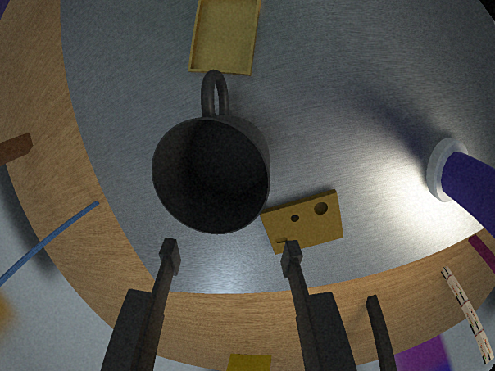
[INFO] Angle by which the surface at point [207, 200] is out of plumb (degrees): 2
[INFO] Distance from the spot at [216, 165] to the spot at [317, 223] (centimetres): 14.0
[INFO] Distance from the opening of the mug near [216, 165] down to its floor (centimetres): 7.6
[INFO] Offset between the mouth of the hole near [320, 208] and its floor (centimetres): 0.8
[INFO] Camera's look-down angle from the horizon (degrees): 66
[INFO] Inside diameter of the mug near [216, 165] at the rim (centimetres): 9.2
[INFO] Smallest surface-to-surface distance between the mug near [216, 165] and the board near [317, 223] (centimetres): 3.3
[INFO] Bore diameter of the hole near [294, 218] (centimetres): 1.1
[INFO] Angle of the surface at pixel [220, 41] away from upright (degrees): 90
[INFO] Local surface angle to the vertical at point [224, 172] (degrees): 90
